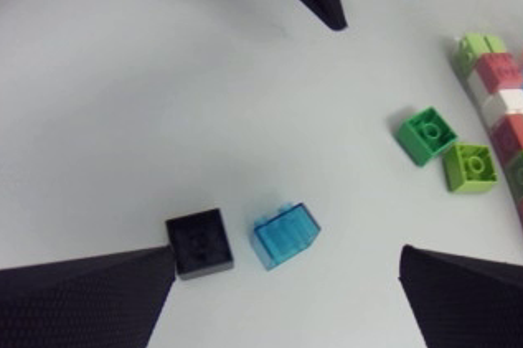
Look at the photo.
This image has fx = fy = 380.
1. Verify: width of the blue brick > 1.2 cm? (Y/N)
Y
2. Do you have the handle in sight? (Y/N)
N
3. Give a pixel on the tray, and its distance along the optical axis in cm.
no tray in this image
